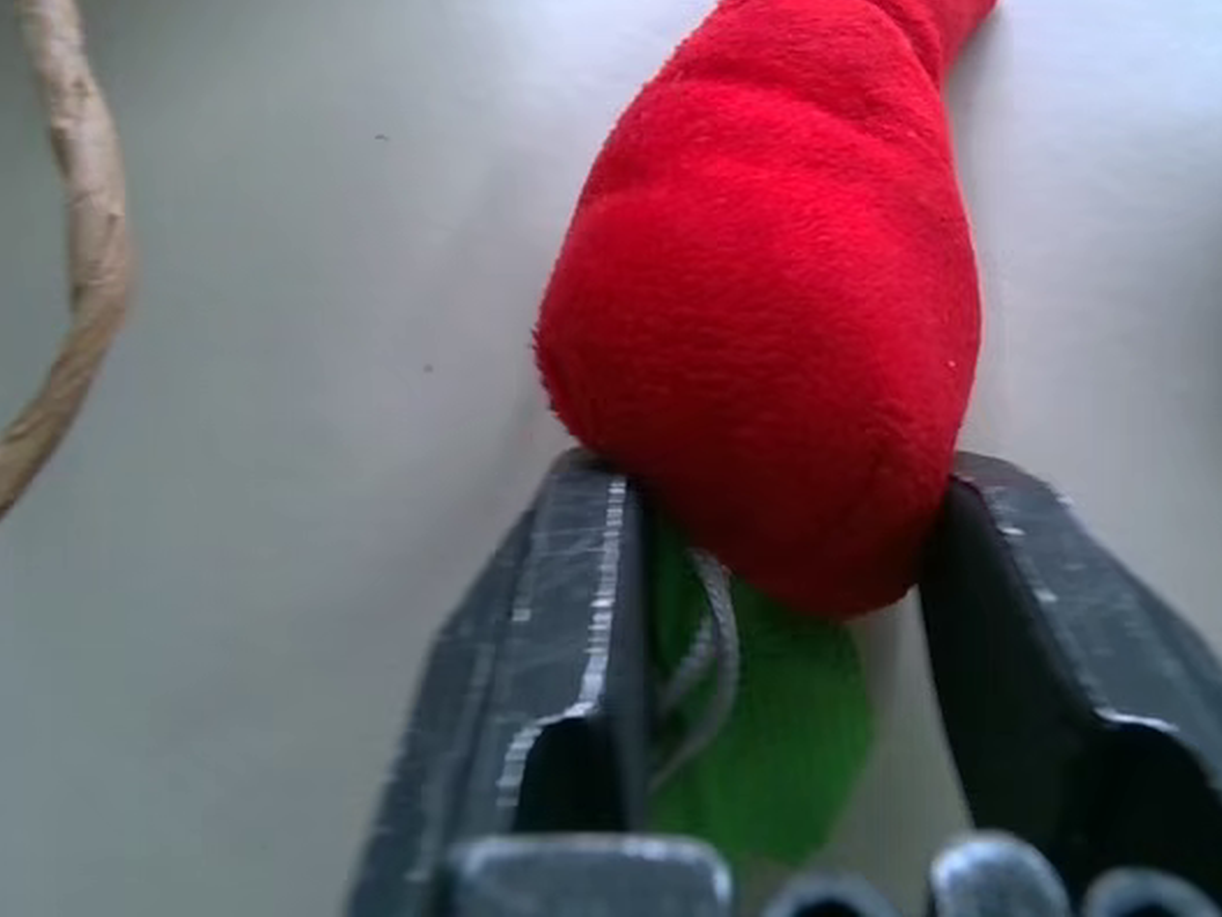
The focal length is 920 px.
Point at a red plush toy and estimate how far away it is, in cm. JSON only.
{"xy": [760, 320], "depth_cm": 7.9}
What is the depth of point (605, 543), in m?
0.072
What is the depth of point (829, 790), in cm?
8.6
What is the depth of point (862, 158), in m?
0.093
